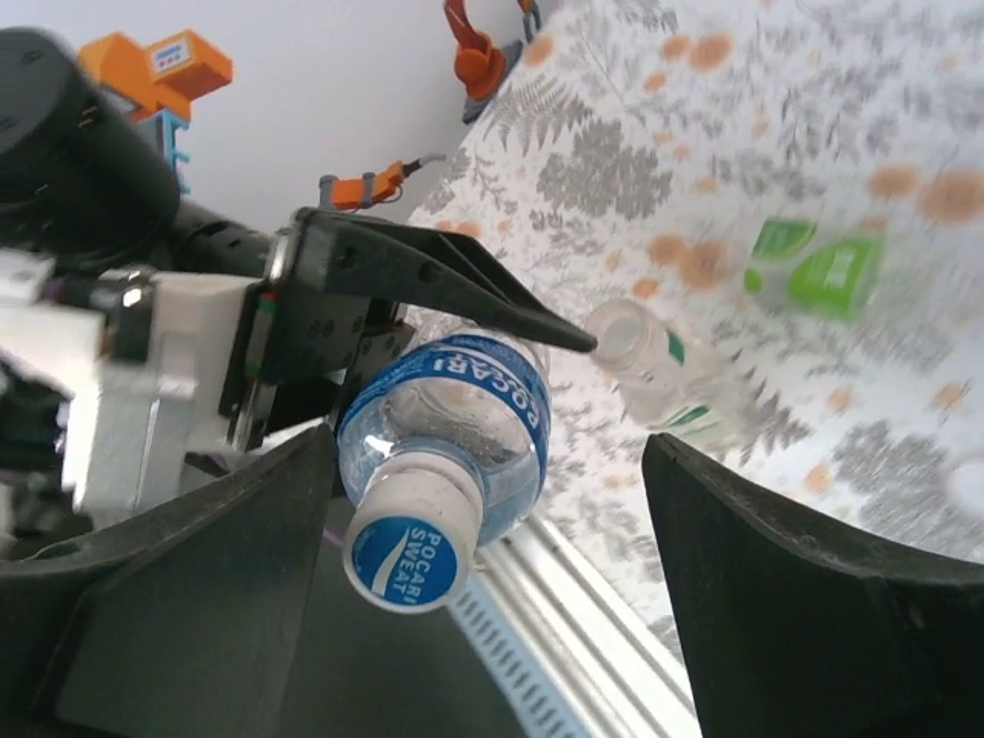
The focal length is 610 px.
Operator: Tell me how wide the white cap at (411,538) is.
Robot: 28mm
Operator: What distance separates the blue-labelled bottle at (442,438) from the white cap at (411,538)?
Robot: 38mm
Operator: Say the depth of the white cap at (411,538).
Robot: 134mm
